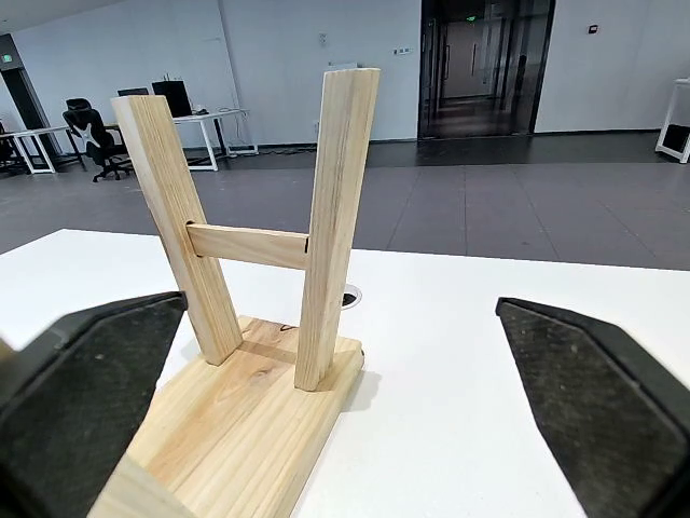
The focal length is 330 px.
- Distance from camera: which is greater, point [19, 277] or point [628, 395]?
- point [19, 277]
- From this vantage point, how far off is point [361, 468]?
- 22.6 centimeters
- Give me the depth of point [191, 345].
- 34.8 centimeters
- Can you measure point [19, 277] to point [402, 395]?
- 63.5 centimeters
